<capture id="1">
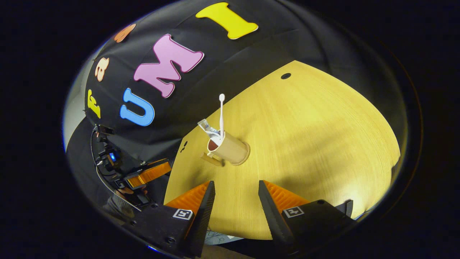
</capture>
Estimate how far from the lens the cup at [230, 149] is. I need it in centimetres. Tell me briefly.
The cup at [230, 149] sits about 31.6 cm away.
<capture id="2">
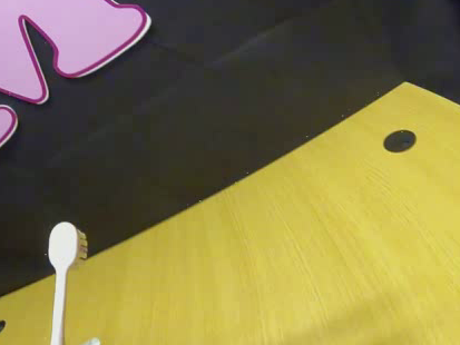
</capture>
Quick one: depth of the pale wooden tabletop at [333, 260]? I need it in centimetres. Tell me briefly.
Its depth is about 40.3 cm.
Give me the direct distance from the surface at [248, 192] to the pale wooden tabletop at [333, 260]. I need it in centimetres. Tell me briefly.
24.9 cm
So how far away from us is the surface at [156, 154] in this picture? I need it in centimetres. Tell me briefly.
58.0 cm.
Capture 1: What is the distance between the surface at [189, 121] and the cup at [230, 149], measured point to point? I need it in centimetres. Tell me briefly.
About 61.7 cm apart.
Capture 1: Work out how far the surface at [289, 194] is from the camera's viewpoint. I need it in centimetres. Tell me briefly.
The depth is 9.6 cm.
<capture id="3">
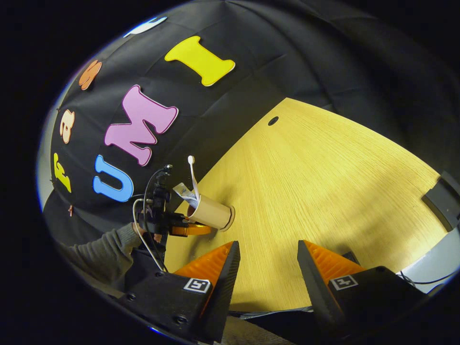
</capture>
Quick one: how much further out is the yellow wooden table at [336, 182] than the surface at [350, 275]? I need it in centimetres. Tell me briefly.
Roughly 16.1 cm farther from the camera.
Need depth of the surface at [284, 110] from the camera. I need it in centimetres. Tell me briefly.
Roughly 53.7 cm.
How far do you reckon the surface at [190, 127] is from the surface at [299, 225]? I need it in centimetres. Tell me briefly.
Roughly 63.8 cm.
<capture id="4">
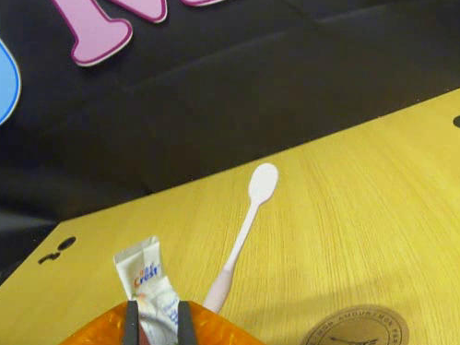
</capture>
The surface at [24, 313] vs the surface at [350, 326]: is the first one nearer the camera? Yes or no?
No
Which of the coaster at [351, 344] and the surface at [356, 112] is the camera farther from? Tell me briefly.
The surface at [356, 112] is deeper.
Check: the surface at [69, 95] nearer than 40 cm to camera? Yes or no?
No
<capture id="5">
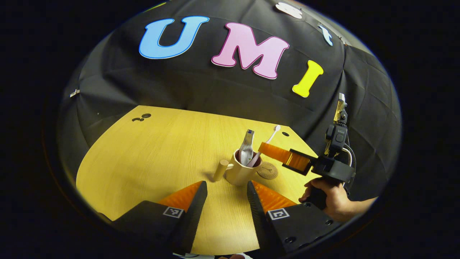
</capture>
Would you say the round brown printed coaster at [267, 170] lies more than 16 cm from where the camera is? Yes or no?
Yes
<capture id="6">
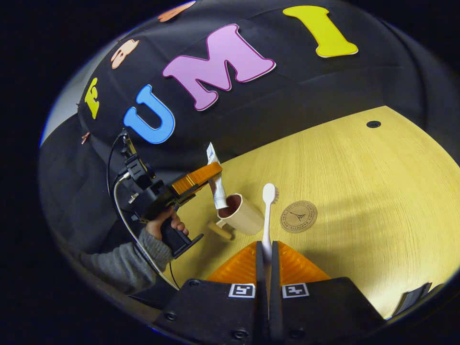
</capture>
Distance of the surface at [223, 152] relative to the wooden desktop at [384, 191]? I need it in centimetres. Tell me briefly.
Around 72.5 cm.
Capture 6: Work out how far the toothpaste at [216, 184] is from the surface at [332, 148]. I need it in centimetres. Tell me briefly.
approx 36.3 cm
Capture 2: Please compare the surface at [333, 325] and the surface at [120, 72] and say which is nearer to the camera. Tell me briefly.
the surface at [333, 325]
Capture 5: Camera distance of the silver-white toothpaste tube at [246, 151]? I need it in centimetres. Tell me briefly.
Depth: 29.2 cm.
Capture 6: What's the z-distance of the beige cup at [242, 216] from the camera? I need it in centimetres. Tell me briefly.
Estimated at 31.4 cm.
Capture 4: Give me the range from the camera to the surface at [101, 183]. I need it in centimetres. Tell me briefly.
It's roughly 62.3 cm from the lens.
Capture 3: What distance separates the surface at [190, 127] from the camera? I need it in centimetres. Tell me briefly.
Estimated at 67.6 cm.
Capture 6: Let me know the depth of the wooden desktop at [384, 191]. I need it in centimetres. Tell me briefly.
It's 17.9 cm away.
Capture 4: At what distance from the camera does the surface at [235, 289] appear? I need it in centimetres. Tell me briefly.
That's 30.4 cm.
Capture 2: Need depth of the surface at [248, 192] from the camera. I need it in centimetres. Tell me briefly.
Its depth is about 62.0 cm.
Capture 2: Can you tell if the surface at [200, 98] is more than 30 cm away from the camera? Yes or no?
Yes
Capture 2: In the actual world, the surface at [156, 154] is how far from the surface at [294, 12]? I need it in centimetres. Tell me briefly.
approx 35.7 cm
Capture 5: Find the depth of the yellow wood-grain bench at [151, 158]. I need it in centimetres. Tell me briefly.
Approximately 28.9 cm.
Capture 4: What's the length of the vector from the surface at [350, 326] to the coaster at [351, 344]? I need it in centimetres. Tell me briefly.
Straight line: 2.0 cm.
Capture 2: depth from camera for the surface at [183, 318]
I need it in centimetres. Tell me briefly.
43.2 cm, roughly.
